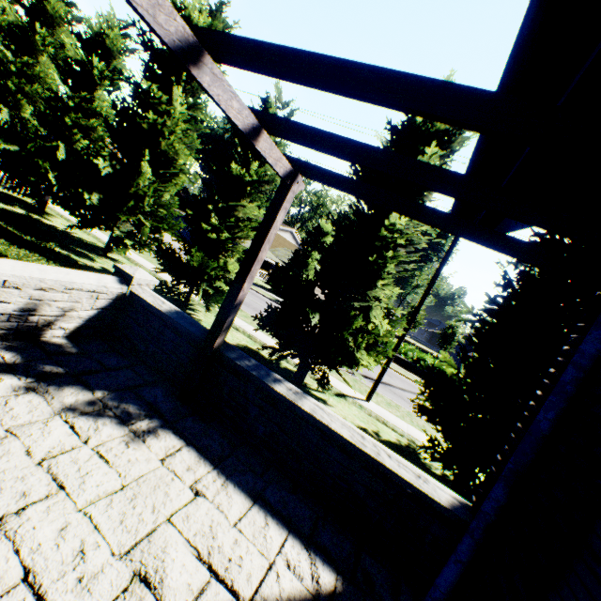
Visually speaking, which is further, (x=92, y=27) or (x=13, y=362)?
(x=92, y=27)

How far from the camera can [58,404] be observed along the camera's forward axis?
2.75 metres

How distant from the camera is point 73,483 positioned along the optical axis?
7.06 ft

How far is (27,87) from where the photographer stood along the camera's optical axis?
16.9m

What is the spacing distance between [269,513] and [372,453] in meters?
1.11

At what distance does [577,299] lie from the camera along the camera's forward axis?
818 cm

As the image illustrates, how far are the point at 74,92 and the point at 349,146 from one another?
1907 cm

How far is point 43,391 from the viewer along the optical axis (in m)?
2.81

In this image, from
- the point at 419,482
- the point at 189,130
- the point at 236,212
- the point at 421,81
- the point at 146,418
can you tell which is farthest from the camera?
the point at 189,130

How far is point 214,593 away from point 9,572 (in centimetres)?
113

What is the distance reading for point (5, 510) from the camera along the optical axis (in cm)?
181

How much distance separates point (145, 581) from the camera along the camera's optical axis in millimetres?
1811

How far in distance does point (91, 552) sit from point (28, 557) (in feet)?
1.00

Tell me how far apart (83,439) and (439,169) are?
140 inches

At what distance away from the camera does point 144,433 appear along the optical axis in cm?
291

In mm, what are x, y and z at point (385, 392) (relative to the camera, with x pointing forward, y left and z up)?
(15258, -4315, -4649)

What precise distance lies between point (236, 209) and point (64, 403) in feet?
33.1

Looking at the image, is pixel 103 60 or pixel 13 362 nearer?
pixel 13 362

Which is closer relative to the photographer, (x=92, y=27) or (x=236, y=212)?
(x=236, y=212)

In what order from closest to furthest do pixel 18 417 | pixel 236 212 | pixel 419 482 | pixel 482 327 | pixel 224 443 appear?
pixel 18 417 → pixel 419 482 → pixel 224 443 → pixel 482 327 → pixel 236 212

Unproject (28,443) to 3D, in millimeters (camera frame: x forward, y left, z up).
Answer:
(2268, 2051, -1081)

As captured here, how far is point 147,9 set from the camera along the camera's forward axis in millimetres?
1526

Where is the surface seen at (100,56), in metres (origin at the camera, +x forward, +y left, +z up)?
(14.91, 9.90, 12.09)
